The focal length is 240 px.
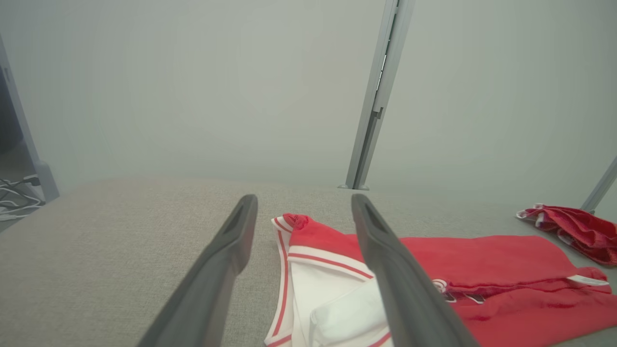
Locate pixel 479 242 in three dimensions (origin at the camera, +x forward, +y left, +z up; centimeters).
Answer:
(33.1, -24.2, -8.5)

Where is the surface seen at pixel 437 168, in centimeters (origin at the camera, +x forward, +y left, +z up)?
(79.1, -42.9, 4.9)

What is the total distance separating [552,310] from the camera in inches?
9.57

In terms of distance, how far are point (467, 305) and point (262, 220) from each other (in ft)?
0.859

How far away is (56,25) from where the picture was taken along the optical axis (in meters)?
0.503

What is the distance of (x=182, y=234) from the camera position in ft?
0.967

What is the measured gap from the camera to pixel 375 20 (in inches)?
23.57

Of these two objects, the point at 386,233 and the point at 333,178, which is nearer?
the point at 386,233

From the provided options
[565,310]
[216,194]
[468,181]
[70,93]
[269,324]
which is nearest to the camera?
[269,324]

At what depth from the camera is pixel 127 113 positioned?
2.027 feet

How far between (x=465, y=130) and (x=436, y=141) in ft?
0.320

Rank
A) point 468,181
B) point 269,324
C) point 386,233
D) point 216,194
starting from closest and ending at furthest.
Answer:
point 386,233 < point 269,324 < point 216,194 < point 468,181

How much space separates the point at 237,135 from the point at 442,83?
61.7 centimetres

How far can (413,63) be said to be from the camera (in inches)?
25.71

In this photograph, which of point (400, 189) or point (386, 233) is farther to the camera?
point (400, 189)

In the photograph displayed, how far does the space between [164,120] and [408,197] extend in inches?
25.71

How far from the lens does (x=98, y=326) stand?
0.185 m

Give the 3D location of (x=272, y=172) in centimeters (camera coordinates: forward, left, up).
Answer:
(74.2, 11.9, 3.4)

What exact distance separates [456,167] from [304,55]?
61.4 cm

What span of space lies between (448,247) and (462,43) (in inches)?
24.68

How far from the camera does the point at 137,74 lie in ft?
1.902

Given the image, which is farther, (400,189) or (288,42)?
(400,189)

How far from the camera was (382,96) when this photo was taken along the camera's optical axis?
686mm
